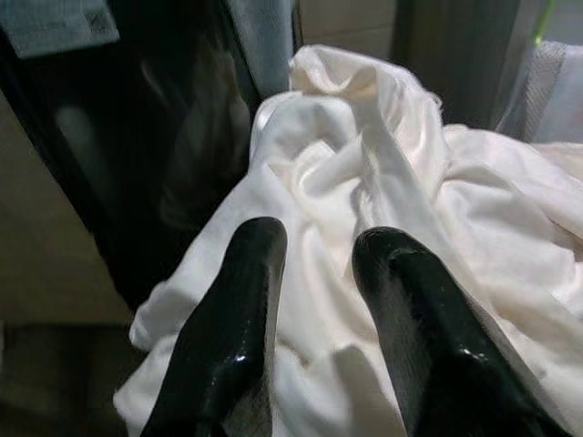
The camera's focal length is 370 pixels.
- What's the 3D distance point [560, 276] to point [534, 103], in cm?
= 30.0
- What is the distance between point [257, 288] and point [363, 175], measured point to point, in cm?
= 13.5
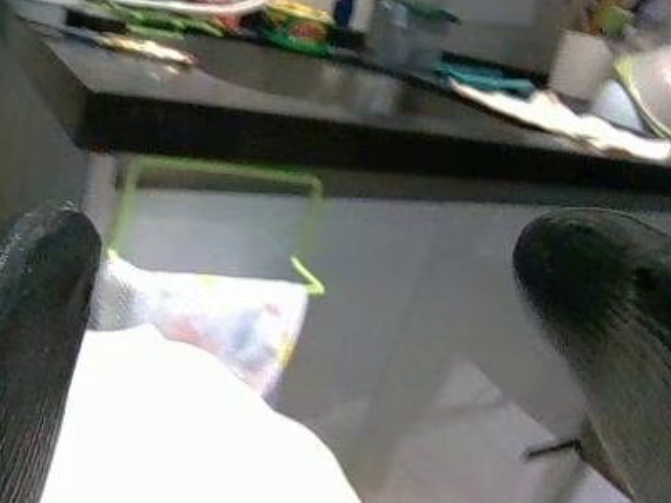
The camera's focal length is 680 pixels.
- What's the 3D distance point [97, 423] to point [10, 406], in cm?
= 19.4
- What is the distance between point [59, 241] and point [55, 325], measured point to point, in cm?
= 1.1
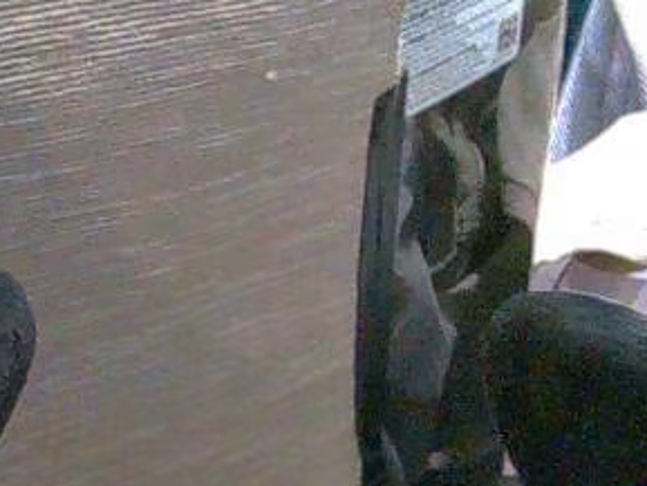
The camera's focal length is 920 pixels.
- What's the 3D distance point [511, 75] to point [587, 343], in cm?
= 24.2
- What is the distance between point [240, 458] and point [451, 122], measured point to point, in cm?
= 12.4
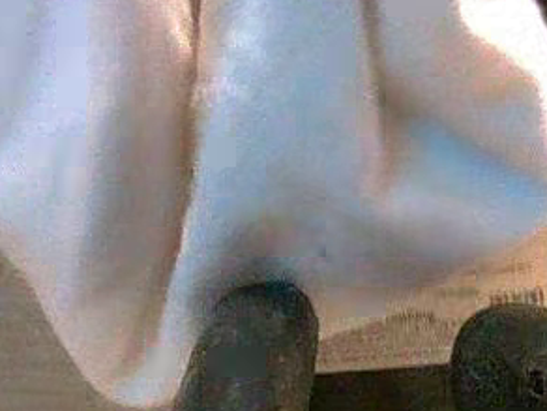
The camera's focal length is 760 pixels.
- What's the 3D distance point [103, 274] to point [83, 160], in cm?
= 1.8
- What is the distance between point [216, 207] and point [214, 370], measured point to point, in cm?
= 2.5
